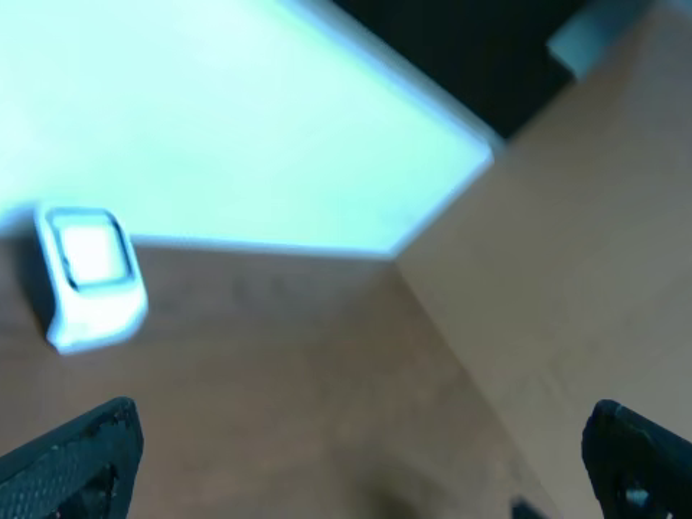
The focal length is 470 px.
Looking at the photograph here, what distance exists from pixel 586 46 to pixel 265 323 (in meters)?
0.811

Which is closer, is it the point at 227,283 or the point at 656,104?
the point at 227,283

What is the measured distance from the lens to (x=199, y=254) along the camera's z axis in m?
0.723

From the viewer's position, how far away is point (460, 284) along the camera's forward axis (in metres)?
1.084

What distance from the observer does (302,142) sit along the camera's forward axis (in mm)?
652

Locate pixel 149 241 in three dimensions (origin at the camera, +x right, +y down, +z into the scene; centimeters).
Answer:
(-26.8, -2.4, 64.5)

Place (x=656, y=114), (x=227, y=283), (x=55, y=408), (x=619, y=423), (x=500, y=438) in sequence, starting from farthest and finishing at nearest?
(x=500, y=438) → (x=656, y=114) → (x=227, y=283) → (x=55, y=408) → (x=619, y=423)

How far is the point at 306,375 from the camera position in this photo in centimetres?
70.4

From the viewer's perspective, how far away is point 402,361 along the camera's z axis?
3.015 feet

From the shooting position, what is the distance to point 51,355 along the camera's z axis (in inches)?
18.41

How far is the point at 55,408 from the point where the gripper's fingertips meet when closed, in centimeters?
44.9

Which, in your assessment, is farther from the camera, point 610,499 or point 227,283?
point 227,283

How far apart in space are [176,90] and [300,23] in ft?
0.495

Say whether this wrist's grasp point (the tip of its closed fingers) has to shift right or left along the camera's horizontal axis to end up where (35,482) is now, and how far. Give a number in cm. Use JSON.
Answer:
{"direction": "left", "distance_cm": 4.7}

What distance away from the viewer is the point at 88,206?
541 mm

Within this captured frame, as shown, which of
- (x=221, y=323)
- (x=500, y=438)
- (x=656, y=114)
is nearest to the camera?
(x=221, y=323)

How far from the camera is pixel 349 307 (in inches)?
35.94

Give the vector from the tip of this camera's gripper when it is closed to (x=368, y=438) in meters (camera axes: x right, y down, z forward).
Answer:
(0.032, 0.236, 0.607)

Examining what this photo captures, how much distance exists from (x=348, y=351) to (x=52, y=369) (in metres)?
0.462

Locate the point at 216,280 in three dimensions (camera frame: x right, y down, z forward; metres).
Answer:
(-0.194, 0.032, 0.711)

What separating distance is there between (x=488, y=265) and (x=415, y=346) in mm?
248

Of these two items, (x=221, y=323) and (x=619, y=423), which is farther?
(x=221, y=323)

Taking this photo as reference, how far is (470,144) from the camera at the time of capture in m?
0.919

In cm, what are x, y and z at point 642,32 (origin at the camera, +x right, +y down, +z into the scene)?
(57.5, -44.1, 88.4)

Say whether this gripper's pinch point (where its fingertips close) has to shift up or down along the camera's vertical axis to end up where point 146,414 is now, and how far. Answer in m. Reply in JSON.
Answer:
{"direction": "down", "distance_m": 0.129}

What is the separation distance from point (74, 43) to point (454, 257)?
0.868 m

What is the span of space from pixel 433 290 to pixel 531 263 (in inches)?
9.38
